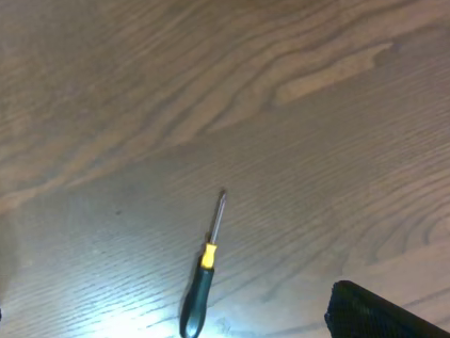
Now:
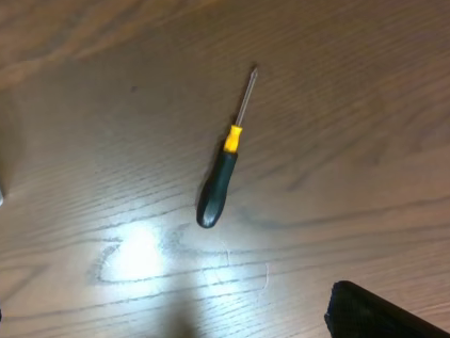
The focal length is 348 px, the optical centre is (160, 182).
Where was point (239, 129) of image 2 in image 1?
[214, 247]
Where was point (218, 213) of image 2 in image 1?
[199, 326]
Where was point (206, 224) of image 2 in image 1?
[189, 337]
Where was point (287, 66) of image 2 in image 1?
[251, 191]
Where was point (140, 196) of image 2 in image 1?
[125, 310]
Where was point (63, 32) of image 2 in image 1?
[57, 166]
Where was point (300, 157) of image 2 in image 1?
[271, 269]
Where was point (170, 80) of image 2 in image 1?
[150, 204]
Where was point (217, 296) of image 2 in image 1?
out of view
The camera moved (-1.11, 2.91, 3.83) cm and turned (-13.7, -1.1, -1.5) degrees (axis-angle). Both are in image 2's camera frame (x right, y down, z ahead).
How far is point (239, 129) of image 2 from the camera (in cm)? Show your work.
In image 1: (214, 247)
Lens distortion: small
Without the rotation = (214, 247) rotated by (13.7, 1.1, 1.5) degrees = (219, 165)
Shift in y = 165 - 129 = 36 px
Pixels from centre = 165 - 182 = -17 px
Depth = (focal length * move down - pixels from centre * move ahead) / shift = (348 * 2.91 - (-17) * 3.83) / 36 = (1012.68 - (-65.11)) / 36 = 1077.79 / 36 = 29.9 cm
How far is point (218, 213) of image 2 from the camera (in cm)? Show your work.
In image 1: (199, 326)
Lens distortion: small
Without the rotation = (199, 326) rotated by (13.7, 1.1, 1.5) degrees = (201, 237)
Shift in y = 237 - 213 = 24 px
Pixels from centre = 237 - 182 = 55 px
Depth = (focal length * move down - pixels from centre * move ahead) / shift = (348 * 2.91 - 55 * 3.83) / 24 = (1012.68 - 210.65) / 24 = 802.03 / 24 = 33.4 cm
